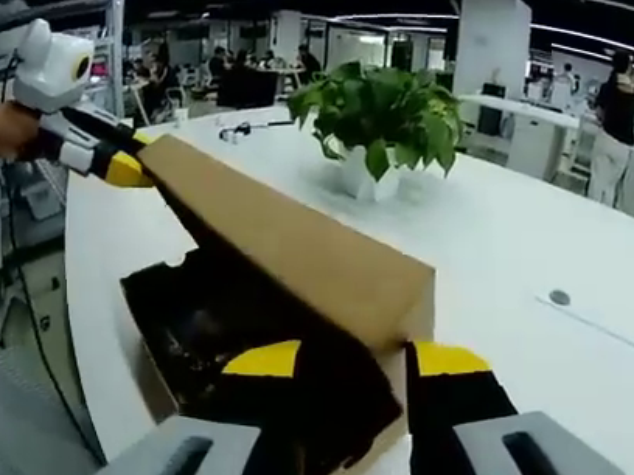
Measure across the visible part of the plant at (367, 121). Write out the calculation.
Physical span ~ 35.7 cm
Opposite edges: (289, 108), (459, 137)
Span in the image = sqrt((459 - 289)**2 + (137 - 108)**2) = 172 px
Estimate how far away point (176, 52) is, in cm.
536.2
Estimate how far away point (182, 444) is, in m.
0.05
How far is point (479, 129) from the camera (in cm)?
478.5
